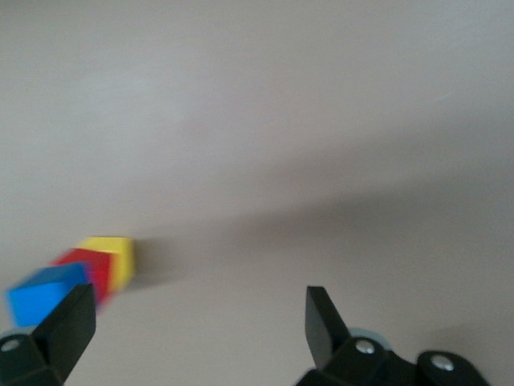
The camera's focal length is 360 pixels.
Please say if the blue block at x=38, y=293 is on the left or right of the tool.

Hmm, left.

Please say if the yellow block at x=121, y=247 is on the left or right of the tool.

Hmm, left.

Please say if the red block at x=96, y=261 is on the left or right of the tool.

Hmm, left.

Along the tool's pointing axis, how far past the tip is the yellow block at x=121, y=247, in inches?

9.7 in from the fingertips.

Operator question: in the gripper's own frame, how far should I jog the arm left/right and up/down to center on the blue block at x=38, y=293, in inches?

The gripper should go 5.8 in left and 2.5 in down.

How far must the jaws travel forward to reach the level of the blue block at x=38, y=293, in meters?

Close to 0.130 m.

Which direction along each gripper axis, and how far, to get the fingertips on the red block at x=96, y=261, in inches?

In the end effector's own frame, reaching the red block at x=96, y=261 takes a move of 4.8 in left, 2.5 in down and 7.9 in forward.

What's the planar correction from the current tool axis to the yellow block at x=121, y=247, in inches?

It's 4.4 in left and 2.6 in down.

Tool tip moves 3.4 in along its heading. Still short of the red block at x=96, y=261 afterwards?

Yep.

